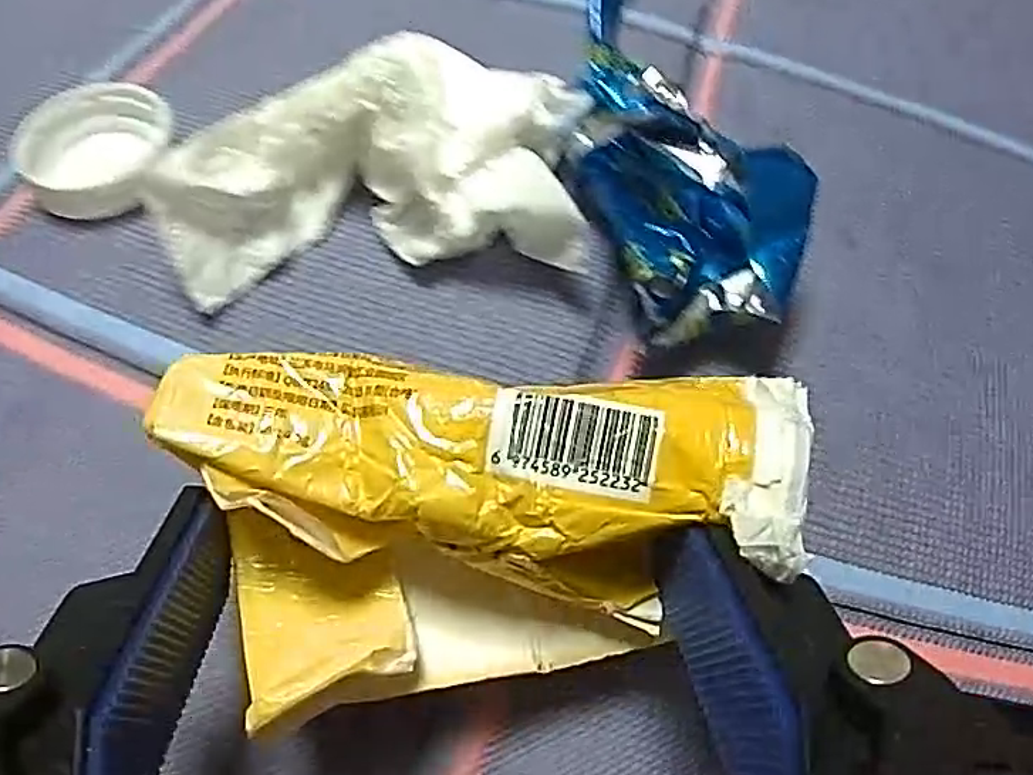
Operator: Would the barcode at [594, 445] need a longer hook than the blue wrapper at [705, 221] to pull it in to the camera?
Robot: No
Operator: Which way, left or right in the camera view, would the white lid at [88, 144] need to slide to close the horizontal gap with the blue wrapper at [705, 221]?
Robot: Right
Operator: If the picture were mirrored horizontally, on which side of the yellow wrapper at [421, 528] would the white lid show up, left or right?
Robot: Right
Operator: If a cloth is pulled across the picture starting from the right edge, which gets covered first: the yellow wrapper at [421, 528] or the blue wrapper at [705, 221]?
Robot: The blue wrapper
